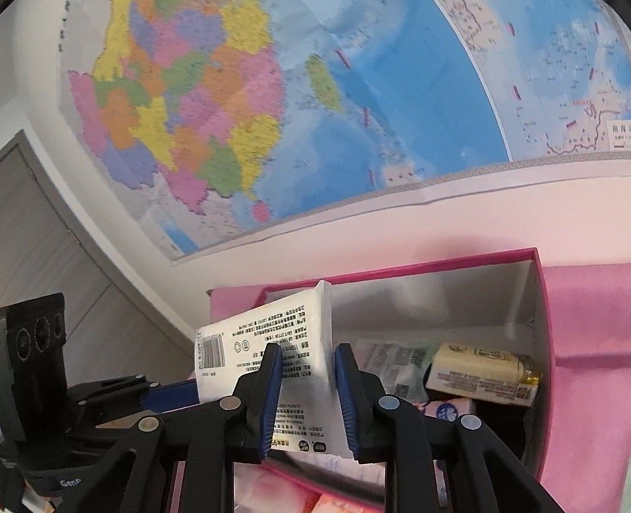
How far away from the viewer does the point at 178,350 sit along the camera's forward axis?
1296mm

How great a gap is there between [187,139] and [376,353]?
1.091 feet

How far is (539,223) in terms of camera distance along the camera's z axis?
0.159 metres

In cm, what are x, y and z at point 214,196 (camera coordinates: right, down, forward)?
(-13.8, -8.5, 35.3)

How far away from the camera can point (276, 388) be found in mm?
88

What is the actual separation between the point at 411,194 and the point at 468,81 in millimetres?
106

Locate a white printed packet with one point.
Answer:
(395, 364)

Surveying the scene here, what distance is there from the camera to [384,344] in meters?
0.267

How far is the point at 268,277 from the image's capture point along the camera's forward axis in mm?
447

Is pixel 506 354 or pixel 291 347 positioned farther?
pixel 506 354

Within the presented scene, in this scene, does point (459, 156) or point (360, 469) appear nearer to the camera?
point (360, 469)

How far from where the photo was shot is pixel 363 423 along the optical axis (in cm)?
6.4

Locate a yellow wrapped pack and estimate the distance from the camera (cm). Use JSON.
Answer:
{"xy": [483, 373], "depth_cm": 12.6}

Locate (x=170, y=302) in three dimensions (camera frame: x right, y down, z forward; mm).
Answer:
(-707, 214, 1180)

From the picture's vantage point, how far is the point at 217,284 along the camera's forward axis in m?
0.602

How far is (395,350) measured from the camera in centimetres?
24.5

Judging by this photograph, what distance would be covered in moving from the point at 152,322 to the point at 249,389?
56.97 inches

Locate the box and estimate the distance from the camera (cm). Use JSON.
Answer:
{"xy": [439, 265], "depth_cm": 19.0}

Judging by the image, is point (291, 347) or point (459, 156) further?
point (459, 156)

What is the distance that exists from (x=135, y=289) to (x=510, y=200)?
1.493m
